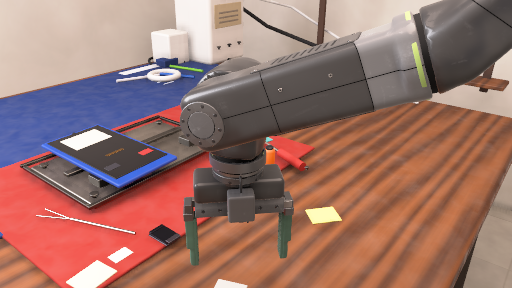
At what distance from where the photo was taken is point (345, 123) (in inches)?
50.11

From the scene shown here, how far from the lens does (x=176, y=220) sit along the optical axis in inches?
31.47

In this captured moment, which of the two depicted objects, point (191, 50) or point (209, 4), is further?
point (191, 50)

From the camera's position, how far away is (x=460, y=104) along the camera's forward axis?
2.149 metres

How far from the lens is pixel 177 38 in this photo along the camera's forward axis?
1828 mm

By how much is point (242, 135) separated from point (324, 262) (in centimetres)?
40.2

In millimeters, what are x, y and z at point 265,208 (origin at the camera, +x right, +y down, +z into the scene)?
(12, 81, 522)

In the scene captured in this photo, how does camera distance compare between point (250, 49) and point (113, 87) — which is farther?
point (250, 49)

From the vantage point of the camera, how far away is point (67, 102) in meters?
1.398

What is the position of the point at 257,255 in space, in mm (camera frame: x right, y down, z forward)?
(3, 193, 721)

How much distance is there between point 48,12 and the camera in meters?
1.880

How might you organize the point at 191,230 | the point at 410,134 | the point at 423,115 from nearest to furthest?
the point at 191,230
the point at 410,134
the point at 423,115

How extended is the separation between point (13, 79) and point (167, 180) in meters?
1.304

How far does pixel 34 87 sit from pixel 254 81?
1869 millimetres

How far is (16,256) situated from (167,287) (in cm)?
27.9

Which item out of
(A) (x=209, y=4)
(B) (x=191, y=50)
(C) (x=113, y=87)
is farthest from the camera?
(B) (x=191, y=50)

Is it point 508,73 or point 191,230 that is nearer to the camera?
point 191,230

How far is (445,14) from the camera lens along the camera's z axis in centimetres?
30.3

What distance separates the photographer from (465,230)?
792 millimetres

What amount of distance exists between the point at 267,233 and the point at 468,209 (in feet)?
1.388

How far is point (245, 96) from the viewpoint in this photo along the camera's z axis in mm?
371

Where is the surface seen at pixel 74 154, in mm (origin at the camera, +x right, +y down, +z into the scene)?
(-414, 24, 952)

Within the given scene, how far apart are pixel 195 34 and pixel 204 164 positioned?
1.007 m
